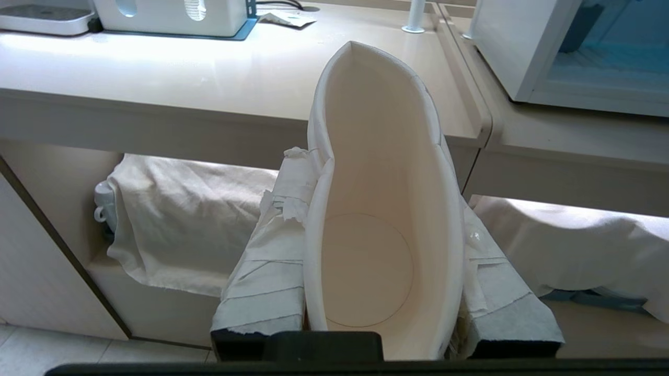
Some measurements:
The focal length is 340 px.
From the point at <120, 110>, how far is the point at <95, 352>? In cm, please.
approx. 95.8 centimeters
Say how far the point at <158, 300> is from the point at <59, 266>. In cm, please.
approx. 23.7 centimeters
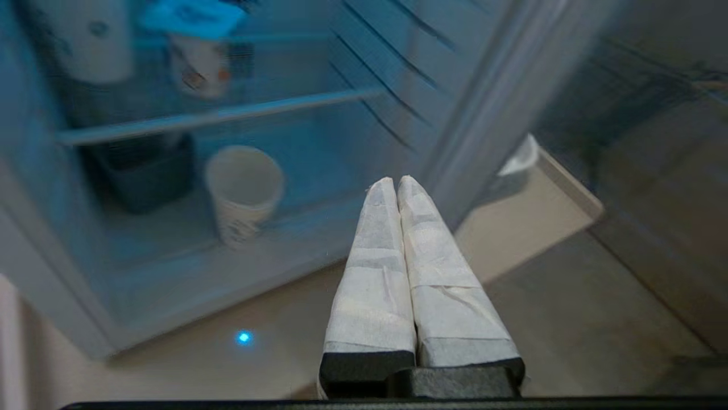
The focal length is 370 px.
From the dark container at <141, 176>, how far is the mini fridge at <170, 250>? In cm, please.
approx. 8.2 centimeters
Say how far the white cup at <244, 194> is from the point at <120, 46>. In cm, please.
approx. 15.5 centimeters
